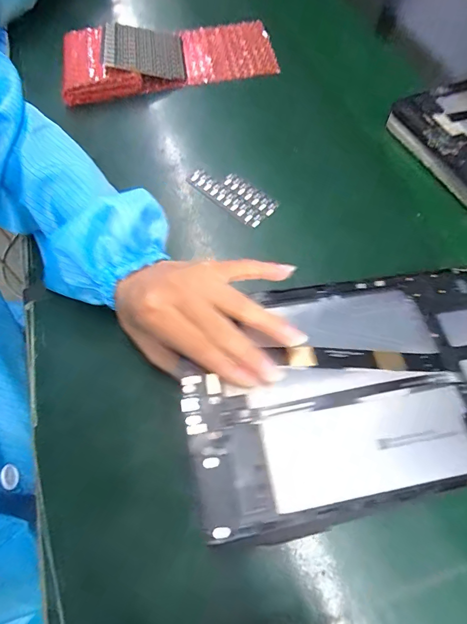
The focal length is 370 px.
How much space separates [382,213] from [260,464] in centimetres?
38.8

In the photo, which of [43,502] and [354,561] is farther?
[43,502]

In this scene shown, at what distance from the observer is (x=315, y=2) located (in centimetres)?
57.7

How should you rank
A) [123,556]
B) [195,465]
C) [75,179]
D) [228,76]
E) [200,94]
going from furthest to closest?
[200,94], [228,76], [75,179], [123,556], [195,465]

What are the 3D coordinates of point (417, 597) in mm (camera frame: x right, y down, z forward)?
(114, 176, 229)

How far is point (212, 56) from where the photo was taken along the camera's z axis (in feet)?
1.610

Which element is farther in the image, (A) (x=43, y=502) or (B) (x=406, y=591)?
(A) (x=43, y=502)

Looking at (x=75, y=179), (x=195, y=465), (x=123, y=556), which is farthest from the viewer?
(x=75, y=179)

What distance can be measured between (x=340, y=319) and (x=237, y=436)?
0.367ft

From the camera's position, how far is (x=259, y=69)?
0.470m

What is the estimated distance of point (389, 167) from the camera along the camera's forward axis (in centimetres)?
44.0

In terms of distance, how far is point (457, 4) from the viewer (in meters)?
0.599

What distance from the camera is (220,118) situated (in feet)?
2.383

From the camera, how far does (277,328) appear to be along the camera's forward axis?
0.240 m

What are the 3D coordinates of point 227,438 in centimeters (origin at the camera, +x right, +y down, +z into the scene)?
(-0.4, 7.8, 22.7)

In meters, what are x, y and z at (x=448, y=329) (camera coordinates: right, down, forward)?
(0.157, 0.013, 0.270)

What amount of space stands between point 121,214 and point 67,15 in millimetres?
539

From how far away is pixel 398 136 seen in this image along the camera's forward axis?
0.406m

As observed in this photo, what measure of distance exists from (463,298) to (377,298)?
0.069 m

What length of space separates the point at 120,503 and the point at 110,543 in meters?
0.026

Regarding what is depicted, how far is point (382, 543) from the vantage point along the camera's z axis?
0.241m

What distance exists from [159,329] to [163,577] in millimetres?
170

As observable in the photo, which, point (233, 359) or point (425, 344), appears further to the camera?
point (425, 344)
